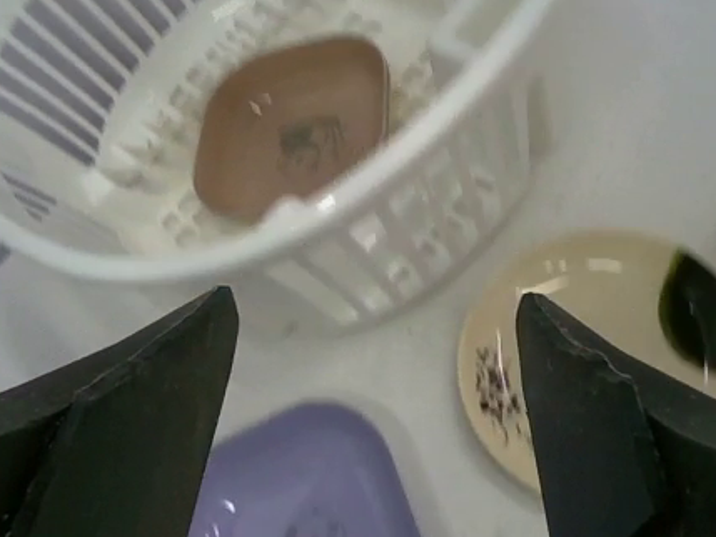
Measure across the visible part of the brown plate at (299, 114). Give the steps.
Actual span ~ 15.1 cm
Edges: (194, 169), (387, 75)
Span in pixels = sqrt((387 - 194)**2 + (169 - 75)**2) = 215 px
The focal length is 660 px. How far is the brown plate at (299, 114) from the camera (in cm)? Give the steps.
Depth = focal length * actual span / span in pixels = 660 * 15.1 / 215 = 46.4 cm
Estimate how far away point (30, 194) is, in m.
0.404
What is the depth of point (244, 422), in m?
0.405
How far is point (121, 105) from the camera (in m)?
0.547
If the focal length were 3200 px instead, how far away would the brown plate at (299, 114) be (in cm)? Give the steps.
Depth = focal length * actual span / span in pixels = 3200 * 15.1 / 215 = 224.7 cm
